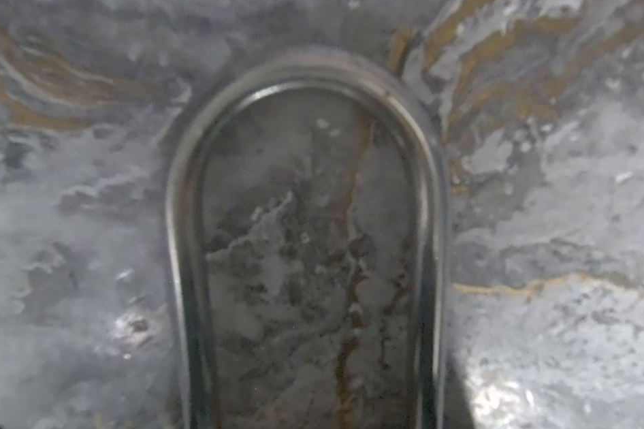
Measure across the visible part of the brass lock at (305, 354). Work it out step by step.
Physical span ≈ 4.9 cm
Opposite edges: (181, 354), (443, 354)
Span in the image = 443 − 181 = 262 px
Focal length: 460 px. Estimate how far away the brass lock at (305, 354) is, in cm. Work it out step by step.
Distance = focal length × physical span ÷ span in the image = 460 × 4.9 ÷ 262 = 8.6 cm
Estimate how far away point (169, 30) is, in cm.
7.2
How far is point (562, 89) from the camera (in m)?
0.08
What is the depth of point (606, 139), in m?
0.08
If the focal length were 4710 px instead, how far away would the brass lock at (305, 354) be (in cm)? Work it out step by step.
Distance = focal length × physical span ÷ span in the image = 4710 × 4.9 ÷ 262 = 88.1 cm
